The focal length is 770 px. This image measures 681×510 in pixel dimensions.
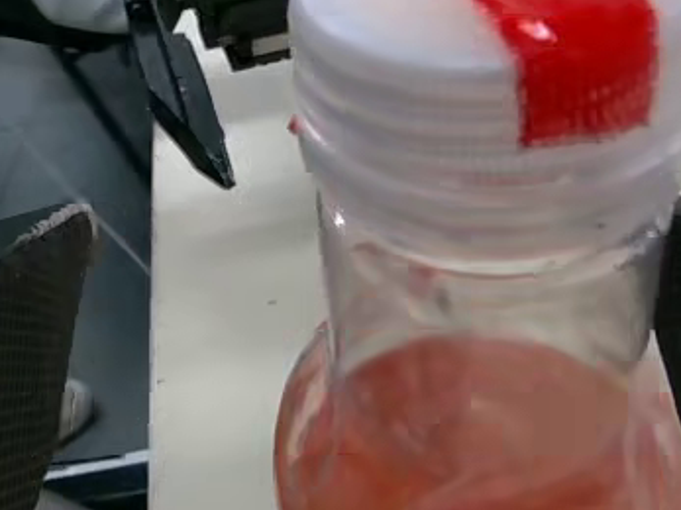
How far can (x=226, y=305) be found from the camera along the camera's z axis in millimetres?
306

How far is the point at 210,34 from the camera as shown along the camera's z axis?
0.869ft

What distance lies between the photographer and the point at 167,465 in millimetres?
257

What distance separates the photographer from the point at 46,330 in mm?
82

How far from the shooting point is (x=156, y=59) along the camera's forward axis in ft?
0.765

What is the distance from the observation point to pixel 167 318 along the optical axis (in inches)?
11.89

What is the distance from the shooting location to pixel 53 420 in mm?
84

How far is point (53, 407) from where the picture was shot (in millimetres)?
84

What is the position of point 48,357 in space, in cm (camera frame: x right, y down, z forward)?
(-3.2, 1.1, 8.3)

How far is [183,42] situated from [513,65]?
0.199 meters

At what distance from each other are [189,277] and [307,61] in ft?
0.856

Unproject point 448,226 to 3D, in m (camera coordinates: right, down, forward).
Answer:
(0.009, -0.003, 0.069)

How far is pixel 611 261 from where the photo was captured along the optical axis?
0.250ft

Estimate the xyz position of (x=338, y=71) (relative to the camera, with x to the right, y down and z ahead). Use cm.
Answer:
(0.0, -1.5, 6.3)

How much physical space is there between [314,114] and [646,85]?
0.089ft

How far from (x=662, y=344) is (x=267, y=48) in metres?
0.214

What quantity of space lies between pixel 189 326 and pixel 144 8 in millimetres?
122
